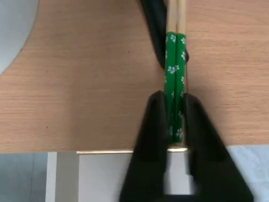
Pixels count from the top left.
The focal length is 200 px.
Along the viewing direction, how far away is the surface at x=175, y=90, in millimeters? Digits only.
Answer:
127
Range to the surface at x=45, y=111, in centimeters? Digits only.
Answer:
14.5
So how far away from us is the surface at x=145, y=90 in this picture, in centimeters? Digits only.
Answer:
14.4
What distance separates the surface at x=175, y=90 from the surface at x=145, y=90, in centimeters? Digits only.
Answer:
2.5
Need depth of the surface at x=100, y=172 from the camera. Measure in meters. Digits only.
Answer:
0.498
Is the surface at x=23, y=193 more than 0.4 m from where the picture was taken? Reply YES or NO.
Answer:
YES.
